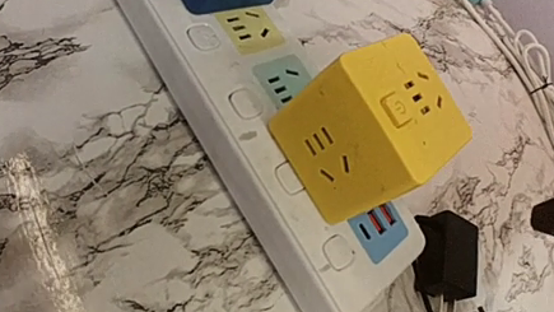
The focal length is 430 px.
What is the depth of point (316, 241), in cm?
19.1
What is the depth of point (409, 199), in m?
0.270
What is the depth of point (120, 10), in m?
0.238
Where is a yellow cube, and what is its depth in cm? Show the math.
Location: (376, 124)
Endpoints: (330, 65), (408, 191)
Size in pixels = sqrt((408 - 330)**2 + (191 - 65)**2) = 148 px
Actual size ~ 5.7 cm
Distance = focal length * actual size / size in pixels = 430 * 5.7 / 148 = 16.6 cm
